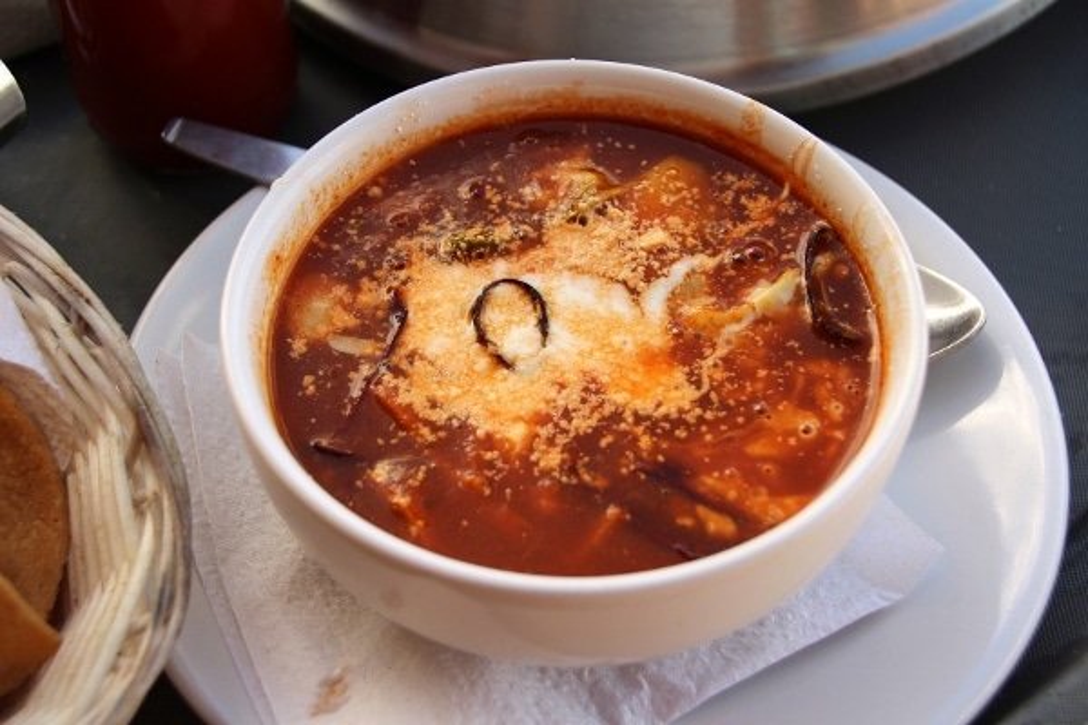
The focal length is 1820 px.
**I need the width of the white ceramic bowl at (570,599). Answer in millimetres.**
123 mm

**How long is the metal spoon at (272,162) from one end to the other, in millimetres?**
199 mm

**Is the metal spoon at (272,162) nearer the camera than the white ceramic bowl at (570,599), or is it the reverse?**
the white ceramic bowl

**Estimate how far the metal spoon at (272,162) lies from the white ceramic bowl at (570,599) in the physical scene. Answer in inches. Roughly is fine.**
7 in

